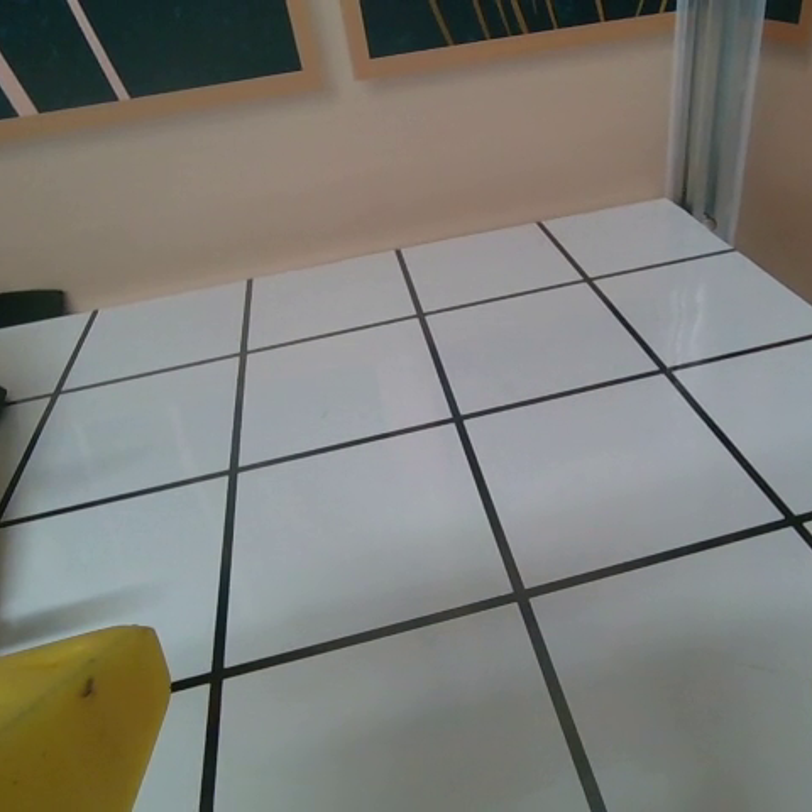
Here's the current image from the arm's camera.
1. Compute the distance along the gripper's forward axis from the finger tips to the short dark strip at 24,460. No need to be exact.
20 centimeters
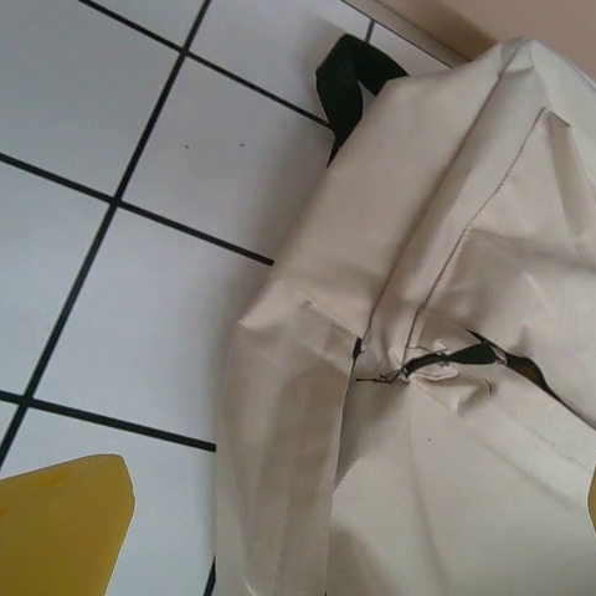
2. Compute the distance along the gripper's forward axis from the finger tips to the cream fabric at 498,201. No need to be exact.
19 centimeters
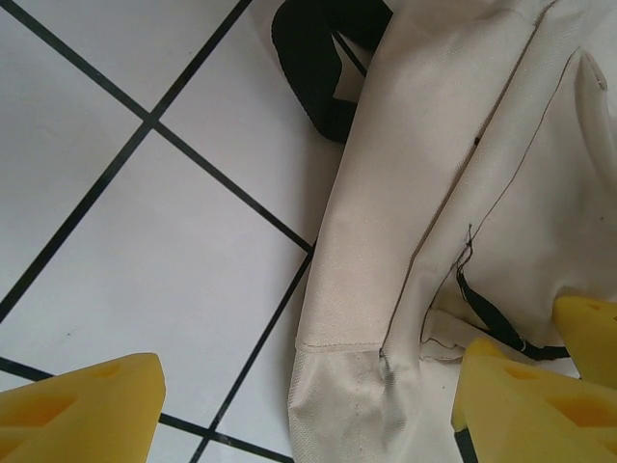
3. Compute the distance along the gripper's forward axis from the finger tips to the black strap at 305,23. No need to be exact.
11 centimeters
